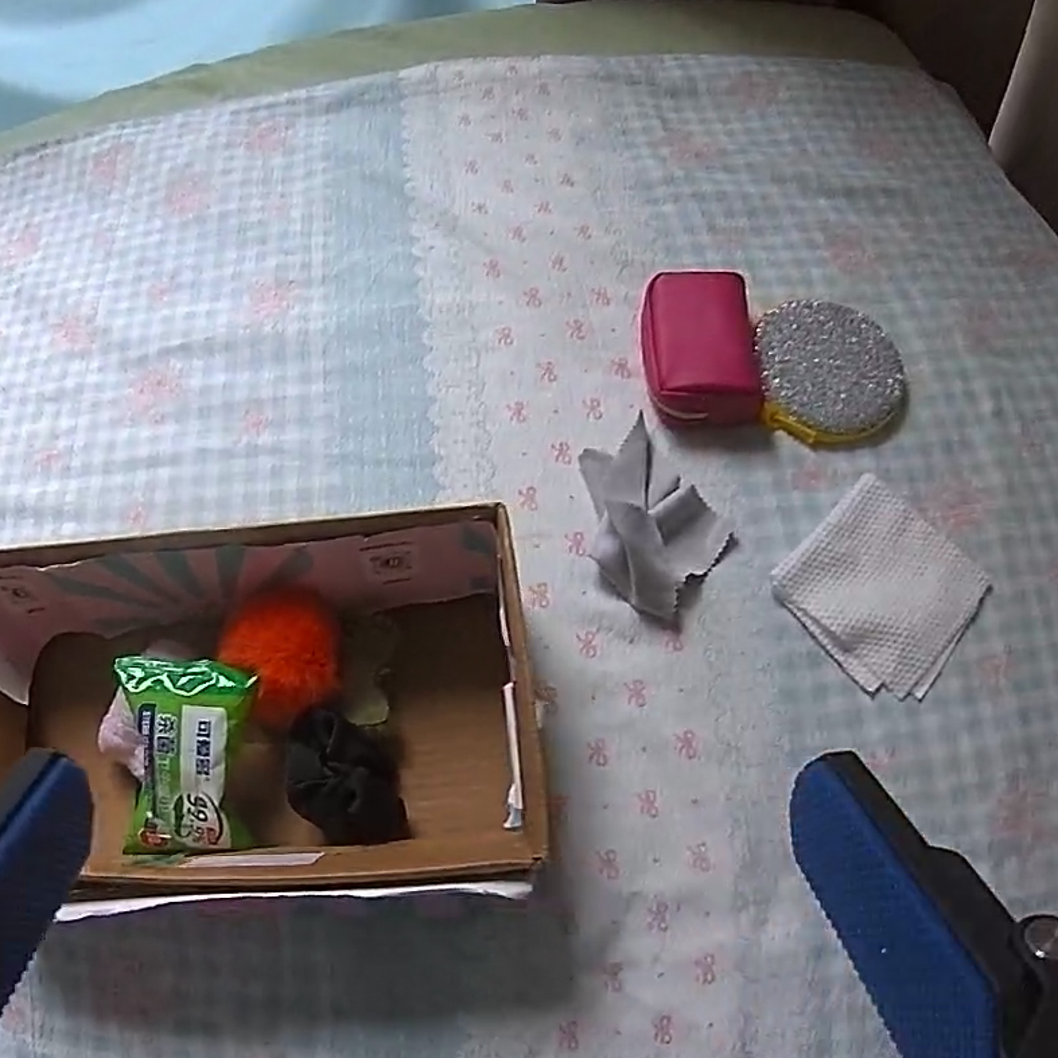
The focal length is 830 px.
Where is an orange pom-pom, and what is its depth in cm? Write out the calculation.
Location: (281, 649)
Edges: (252, 595), (317, 706)
Span in pixels = sqrt((317 - 252)^2 + (706 - 595)^2) = 129 px
Real span: about 6.8 cm
Distance = focal length * real span / span in pixels = 830 * 6.8 / 129 = 43.8 cm
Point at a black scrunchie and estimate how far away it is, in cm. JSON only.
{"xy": [343, 770], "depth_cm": 40.2}
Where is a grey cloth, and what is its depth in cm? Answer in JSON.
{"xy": [642, 540], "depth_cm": 44.1}
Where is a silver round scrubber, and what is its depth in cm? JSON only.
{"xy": [828, 369], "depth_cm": 48.6}
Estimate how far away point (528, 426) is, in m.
0.523
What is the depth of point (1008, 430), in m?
0.463
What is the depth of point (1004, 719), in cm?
38.5
